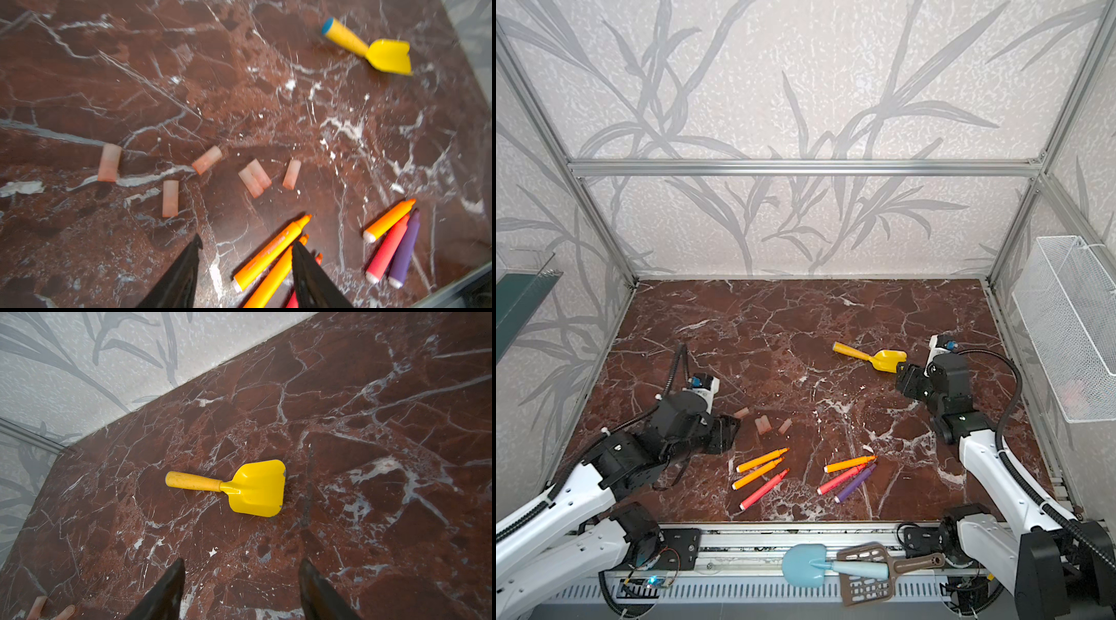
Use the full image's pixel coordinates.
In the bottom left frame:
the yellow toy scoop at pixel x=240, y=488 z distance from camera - 0.258 m
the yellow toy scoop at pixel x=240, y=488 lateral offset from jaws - 0.003 m right
